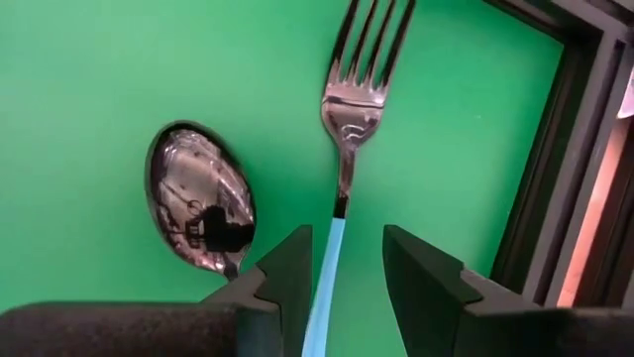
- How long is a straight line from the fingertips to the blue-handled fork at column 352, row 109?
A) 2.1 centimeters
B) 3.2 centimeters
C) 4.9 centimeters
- C
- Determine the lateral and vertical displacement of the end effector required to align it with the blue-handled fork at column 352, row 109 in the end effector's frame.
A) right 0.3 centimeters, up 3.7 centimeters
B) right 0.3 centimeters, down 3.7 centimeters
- A
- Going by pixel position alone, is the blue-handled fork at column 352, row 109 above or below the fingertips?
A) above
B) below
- A
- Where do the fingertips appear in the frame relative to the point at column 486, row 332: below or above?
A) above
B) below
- A
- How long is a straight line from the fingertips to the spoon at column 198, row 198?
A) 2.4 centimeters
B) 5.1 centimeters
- B
